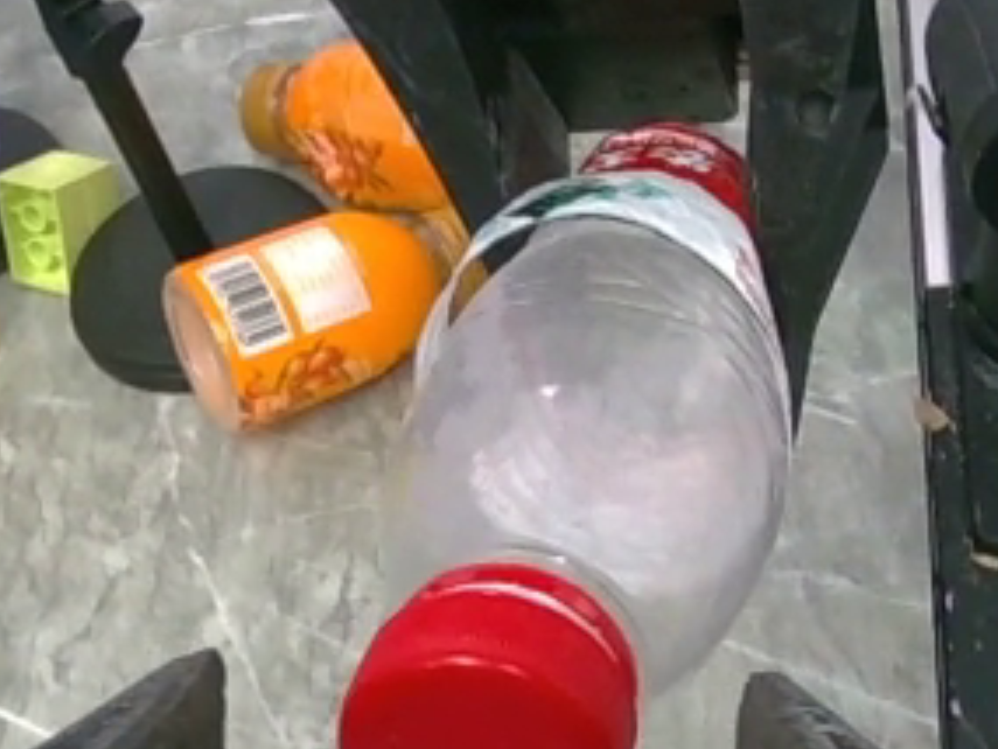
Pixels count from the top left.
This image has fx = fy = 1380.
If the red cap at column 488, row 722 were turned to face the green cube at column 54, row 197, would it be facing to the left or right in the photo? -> left
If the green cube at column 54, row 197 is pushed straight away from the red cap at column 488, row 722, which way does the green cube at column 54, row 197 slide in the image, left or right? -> left
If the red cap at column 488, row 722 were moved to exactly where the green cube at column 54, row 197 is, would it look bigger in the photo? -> no
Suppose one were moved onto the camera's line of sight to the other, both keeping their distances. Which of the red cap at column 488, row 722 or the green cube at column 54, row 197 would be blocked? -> the green cube
